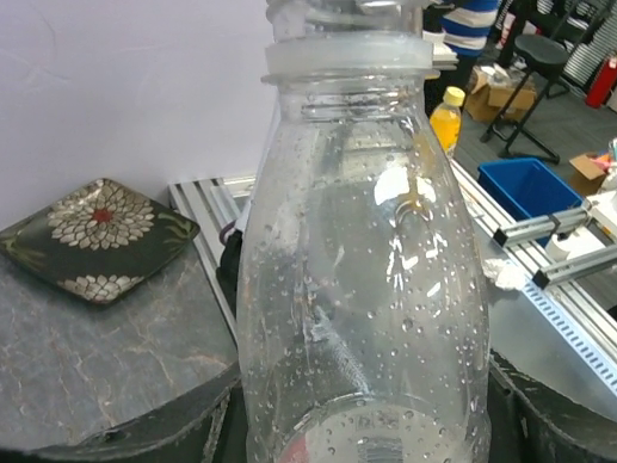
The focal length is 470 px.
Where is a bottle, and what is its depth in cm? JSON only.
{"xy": [363, 322], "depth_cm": 8.2}
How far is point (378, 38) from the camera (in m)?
0.078
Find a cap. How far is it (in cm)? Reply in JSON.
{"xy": [456, 96], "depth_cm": 74.7}
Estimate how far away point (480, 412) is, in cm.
9.8
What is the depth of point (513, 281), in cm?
78.6
